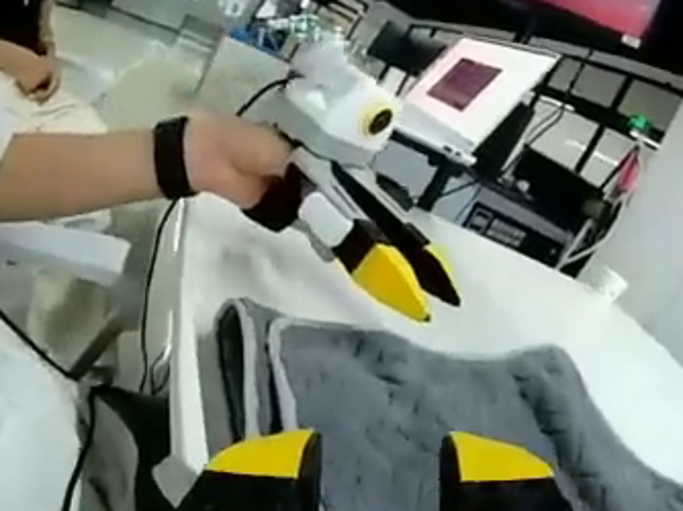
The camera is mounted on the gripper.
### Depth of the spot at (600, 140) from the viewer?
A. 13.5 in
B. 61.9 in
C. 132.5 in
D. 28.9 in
C

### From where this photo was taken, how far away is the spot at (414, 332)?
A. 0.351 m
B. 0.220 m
A

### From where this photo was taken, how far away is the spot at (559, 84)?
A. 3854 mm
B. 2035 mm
A

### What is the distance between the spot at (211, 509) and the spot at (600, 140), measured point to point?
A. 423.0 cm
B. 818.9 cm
A

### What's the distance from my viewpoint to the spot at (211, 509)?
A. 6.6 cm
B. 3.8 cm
A

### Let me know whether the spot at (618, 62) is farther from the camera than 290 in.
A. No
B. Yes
A

